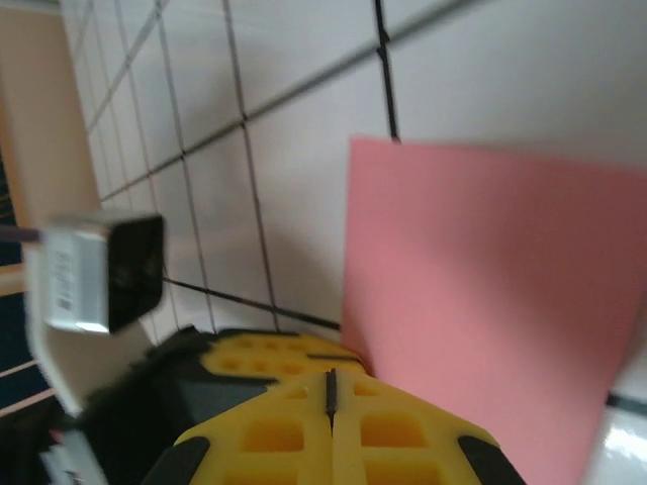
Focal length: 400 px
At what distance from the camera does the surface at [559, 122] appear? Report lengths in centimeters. 8.9 centimeters
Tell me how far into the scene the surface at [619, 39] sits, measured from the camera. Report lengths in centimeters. 7.8 centimeters
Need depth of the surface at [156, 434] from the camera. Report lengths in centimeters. 14.5 centimeters
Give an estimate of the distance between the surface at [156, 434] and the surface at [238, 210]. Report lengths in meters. 0.123 meters
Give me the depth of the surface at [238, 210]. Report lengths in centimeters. 22.9 centimeters
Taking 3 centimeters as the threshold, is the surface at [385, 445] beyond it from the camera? yes
